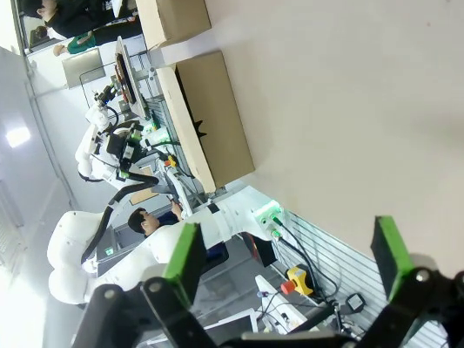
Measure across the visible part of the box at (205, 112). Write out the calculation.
Real size ≈ 24.0 cm
Edge pixels: (188, 60), (228, 182)
Size in the image = sqrt((228 - 188)^2 + (182 - 60)^2) = 128 px
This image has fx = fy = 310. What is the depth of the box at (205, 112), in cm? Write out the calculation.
Distance = focal length * real size / size in the image = 310 * 24.0 / 128 = 58.1 cm
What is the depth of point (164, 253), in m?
0.73
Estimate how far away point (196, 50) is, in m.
0.64
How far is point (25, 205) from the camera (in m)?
2.91
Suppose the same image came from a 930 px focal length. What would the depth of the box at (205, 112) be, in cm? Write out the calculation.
Distance = focal length * real size / size in the image = 930 * 24.0 / 128 = 174.4 cm
